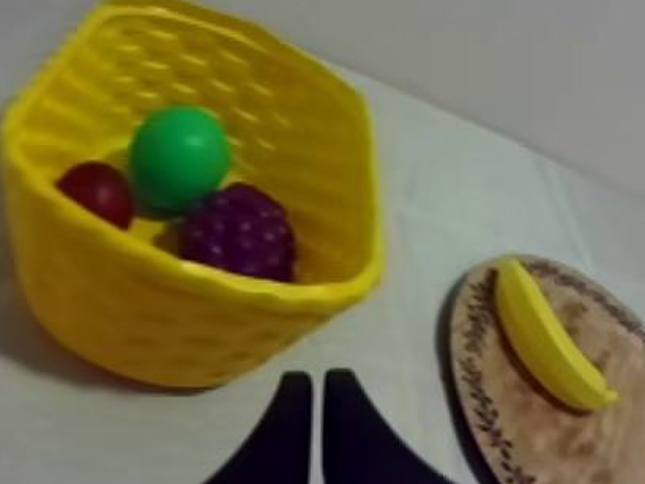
**Guess how far the point at (259, 182) is from the lens. [inches] Leave out the unit.**
16.7

**Give the 3D distance separating the point at (314, 84) and the point at (103, 114). [inches] Leave out the unit.**
5.6

**How far from the camera would you say the woven yellow basket located at (139, 314) is in inches? Leave out the unit.**
9.3

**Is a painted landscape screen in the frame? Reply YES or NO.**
NO.

